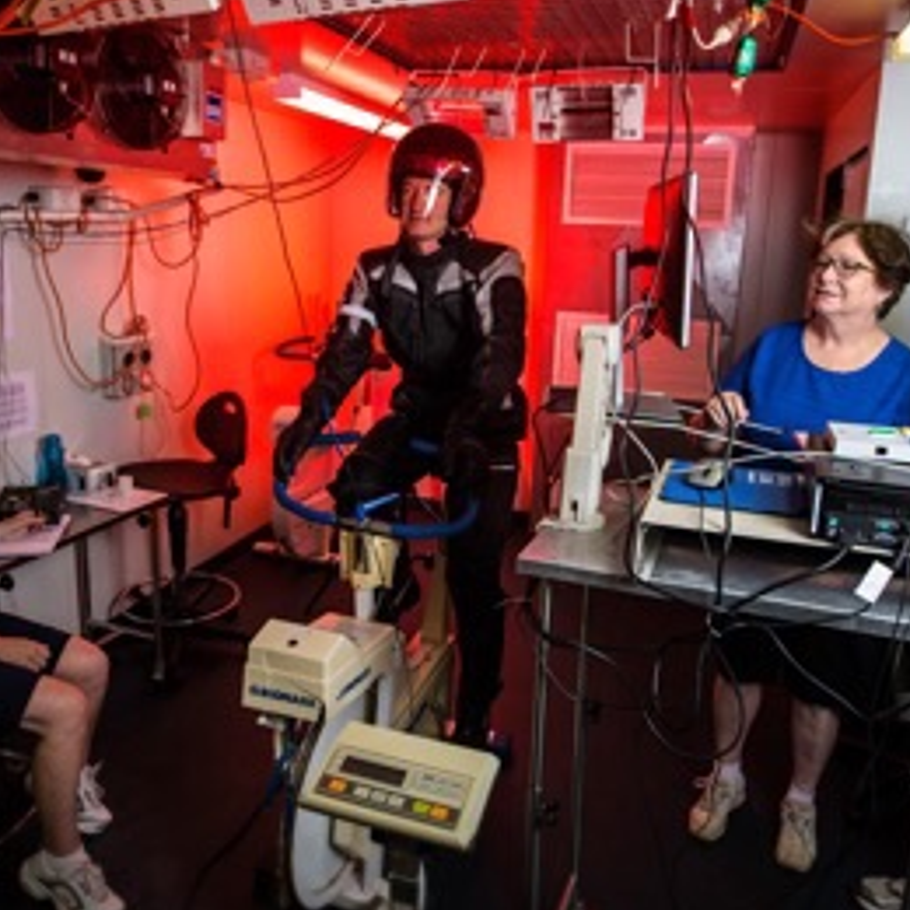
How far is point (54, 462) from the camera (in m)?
2.607
